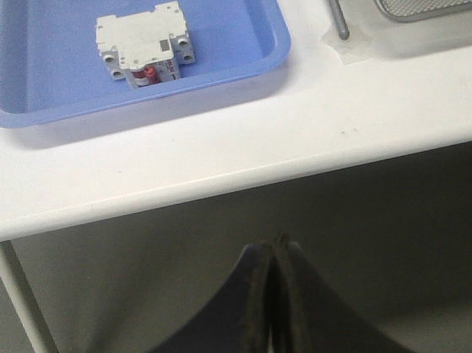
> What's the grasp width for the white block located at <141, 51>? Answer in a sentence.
The white block located at <141, 51> has a width of 3.0 inches.
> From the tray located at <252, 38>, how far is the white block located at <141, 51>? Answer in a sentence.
A straight line from the tray located at <252, 38> to the white block located at <141, 51> would be 4.2 inches long.
